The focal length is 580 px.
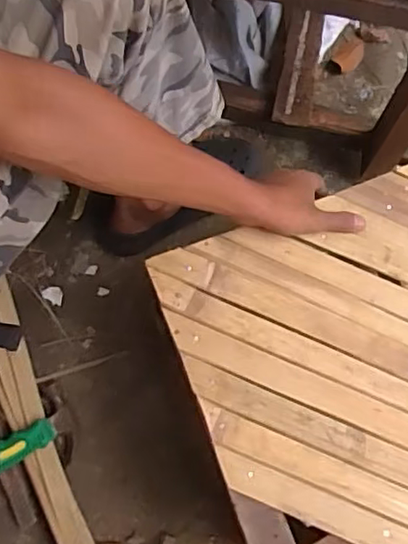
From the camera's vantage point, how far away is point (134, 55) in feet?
1.700

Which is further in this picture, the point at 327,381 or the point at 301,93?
the point at 301,93

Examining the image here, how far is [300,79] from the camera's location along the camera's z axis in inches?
34.81

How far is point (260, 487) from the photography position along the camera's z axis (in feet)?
1.872

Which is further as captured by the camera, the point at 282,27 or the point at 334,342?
the point at 282,27

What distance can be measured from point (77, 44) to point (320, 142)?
594 mm

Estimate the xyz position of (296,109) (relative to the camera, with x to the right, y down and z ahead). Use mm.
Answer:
(147, -256, 881)

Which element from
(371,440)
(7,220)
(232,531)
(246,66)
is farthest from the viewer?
(246,66)

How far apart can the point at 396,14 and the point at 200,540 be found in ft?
2.272

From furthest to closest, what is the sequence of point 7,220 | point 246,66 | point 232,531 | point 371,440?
point 246,66
point 232,531
point 371,440
point 7,220

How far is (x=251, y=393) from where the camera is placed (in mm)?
585

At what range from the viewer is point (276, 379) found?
0.590 metres

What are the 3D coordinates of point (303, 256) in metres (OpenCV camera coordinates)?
(0.106, -0.018, 0.623)

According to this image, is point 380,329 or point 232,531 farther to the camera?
point 232,531

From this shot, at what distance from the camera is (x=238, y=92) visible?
89.1 cm

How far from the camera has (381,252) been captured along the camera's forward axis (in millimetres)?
627

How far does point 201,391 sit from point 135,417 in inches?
12.49

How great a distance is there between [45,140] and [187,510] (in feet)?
1.964

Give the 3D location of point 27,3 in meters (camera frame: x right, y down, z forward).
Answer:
(-0.142, -0.214, 0.439)

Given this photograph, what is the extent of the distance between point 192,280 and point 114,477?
375 millimetres

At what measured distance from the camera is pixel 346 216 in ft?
2.035

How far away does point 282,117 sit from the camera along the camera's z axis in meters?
0.877

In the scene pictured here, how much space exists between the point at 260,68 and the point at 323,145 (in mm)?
171
